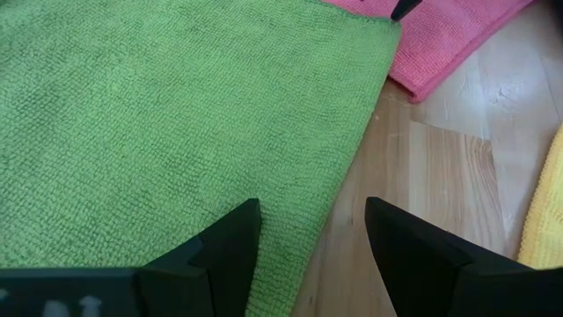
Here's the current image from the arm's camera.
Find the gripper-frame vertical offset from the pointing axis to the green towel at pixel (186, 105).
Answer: up by 3.6 cm
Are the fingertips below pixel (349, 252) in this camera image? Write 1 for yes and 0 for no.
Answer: 0
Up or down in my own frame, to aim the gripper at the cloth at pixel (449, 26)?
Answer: up
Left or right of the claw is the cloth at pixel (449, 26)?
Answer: right
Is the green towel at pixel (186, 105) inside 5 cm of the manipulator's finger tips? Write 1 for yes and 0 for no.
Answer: 0
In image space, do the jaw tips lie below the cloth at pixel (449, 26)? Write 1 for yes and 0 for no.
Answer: 1
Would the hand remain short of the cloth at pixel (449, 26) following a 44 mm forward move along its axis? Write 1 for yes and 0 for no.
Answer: 1
